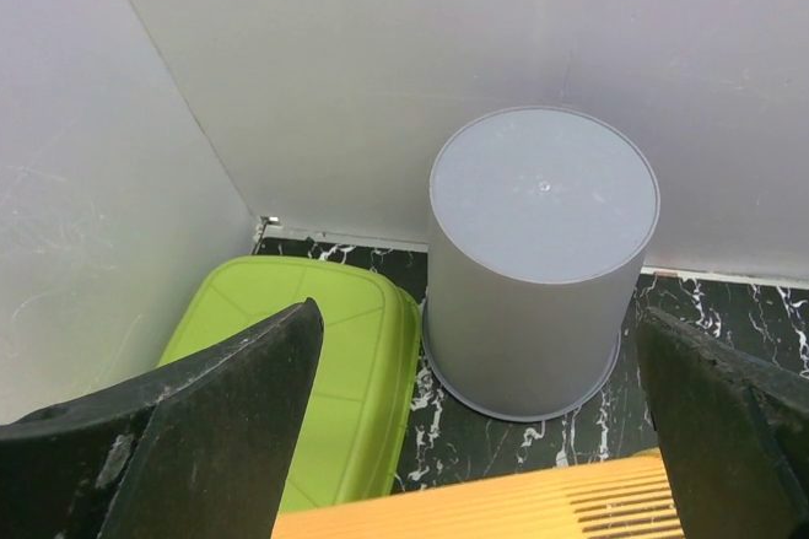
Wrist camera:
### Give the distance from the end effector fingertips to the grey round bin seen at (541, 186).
12.2 inches

